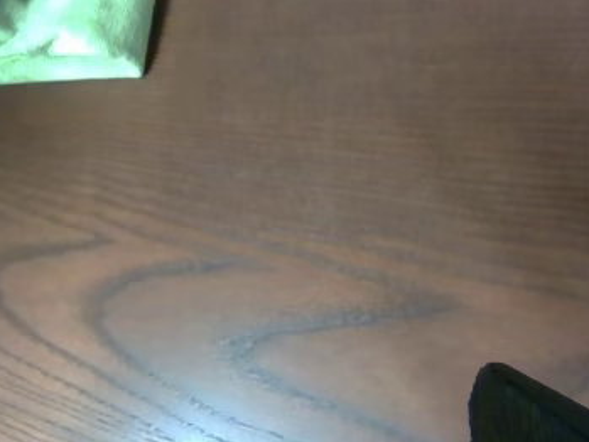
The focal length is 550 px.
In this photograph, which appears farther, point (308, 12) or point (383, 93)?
point (308, 12)

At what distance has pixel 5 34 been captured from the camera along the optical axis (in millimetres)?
335

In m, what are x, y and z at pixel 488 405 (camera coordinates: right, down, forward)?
(0.031, 0.030, 0.097)

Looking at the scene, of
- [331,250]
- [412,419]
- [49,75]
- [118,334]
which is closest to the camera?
[412,419]

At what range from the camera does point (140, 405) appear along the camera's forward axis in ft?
0.963

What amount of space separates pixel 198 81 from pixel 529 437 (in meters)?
0.291

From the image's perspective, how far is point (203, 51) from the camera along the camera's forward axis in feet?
1.115

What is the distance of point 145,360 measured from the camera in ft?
0.982

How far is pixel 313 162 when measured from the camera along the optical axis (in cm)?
30.2

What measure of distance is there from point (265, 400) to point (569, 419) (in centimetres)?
21.3

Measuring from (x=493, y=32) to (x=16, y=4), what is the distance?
0.297 meters

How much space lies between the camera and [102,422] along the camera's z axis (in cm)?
29.7

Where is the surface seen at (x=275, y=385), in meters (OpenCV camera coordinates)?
(-0.010, 0.082, 0.277)

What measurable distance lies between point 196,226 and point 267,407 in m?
0.105

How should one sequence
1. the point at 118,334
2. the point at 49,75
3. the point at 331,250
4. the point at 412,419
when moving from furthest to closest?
the point at 49,75
the point at 118,334
the point at 331,250
the point at 412,419

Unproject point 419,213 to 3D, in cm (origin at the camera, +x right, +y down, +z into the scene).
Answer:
(5.9, -0.4, 28.0)

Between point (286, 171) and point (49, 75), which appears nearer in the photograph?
point (286, 171)

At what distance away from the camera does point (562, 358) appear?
250 mm

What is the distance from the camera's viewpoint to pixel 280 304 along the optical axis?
28.7cm

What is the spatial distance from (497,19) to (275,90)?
11.7 centimetres

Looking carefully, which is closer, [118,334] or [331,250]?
[331,250]

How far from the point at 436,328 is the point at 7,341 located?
256 mm

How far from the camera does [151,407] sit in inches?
11.49
